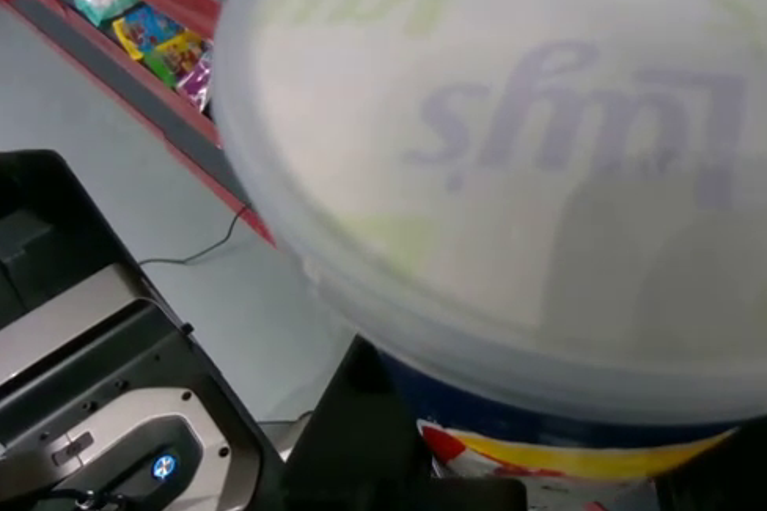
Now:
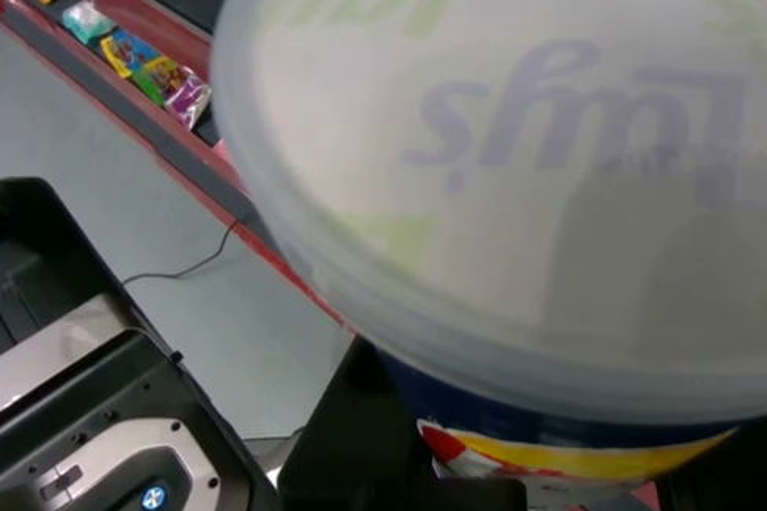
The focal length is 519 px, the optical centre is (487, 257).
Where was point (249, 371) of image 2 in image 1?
[256, 357]
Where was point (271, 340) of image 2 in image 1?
[278, 326]
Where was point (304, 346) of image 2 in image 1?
[311, 333]
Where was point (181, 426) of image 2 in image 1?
[192, 396]
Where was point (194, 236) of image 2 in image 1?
[203, 222]
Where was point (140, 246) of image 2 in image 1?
[149, 231]
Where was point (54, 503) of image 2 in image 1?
[65, 469]
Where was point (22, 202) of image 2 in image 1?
[35, 173]
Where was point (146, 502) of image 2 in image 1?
[157, 470]
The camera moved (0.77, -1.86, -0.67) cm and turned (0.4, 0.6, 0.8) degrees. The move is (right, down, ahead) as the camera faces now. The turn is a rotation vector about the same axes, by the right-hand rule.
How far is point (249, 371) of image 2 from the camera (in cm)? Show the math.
In image 1: (256, 357)
Lens distortion: small
Without the rotation = (256, 357) rotated by (-0.4, -0.6, -0.8) degrees = (251, 365)
Shift in y = 365 − 371 = -6 px, too small to triangulate
Depth by eye ≈ 126.7 cm
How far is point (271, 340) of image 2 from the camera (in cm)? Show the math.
In image 1: (278, 326)
Lens distortion: small
Without the rotation = (278, 326) rotated by (-0.4, -0.6, -0.8) degrees = (272, 333)
Shift in y = 333 − 340 = -7 px, too small to triangulate
Depth by eye ≈ 129.0 cm
